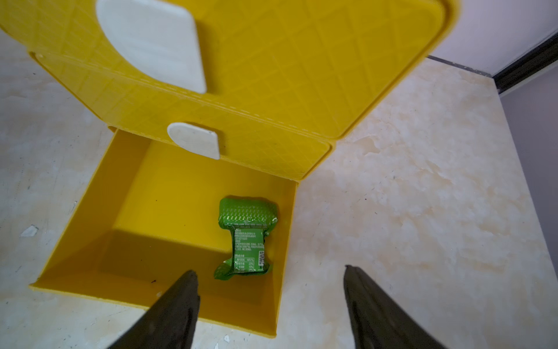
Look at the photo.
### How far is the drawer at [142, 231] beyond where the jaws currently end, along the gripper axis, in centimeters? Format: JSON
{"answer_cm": 10.4}

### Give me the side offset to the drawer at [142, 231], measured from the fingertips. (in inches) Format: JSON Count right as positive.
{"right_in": -5.8}

